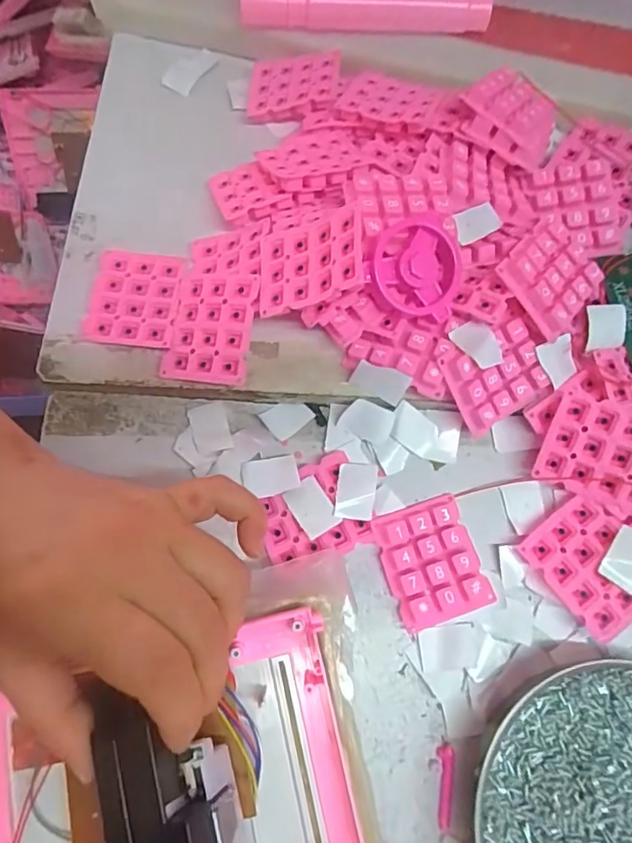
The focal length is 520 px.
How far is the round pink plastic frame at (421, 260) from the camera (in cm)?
26.9
